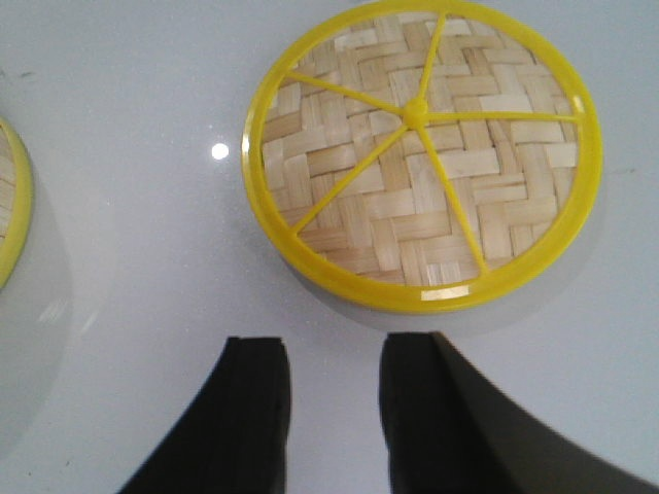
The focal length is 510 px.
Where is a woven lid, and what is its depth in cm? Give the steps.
Pixel: (422, 162)
Opposite edges: (244, 155), (600, 155)
Apparent span = 600 − 244 = 356 px
Physical span ≈ 21.7 cm
Distance from the camera = focal length × physical span / apparent span = 510 × 21.7 / 356 = 31.1 cm
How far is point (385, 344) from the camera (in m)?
0.11
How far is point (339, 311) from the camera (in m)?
0.31
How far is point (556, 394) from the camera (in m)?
0.28
